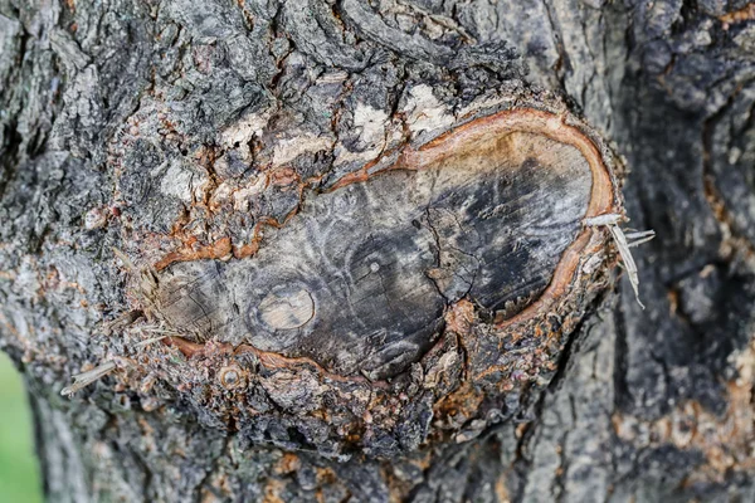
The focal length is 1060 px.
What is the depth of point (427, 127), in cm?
30.2
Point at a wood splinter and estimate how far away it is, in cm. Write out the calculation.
Pixel: (624, 244)
Edges: (609, 214), (643, 308)
Size in the image = sqrt((643 - 609)^2 + (308 - 214)^2) = 100 px
Physical size: about 3.0 cm
Depth = focal length * physical size / size in the image = 1060 * 3.0 / 100 = 31.8 cm
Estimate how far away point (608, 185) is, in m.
0.32
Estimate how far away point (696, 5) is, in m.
0.35
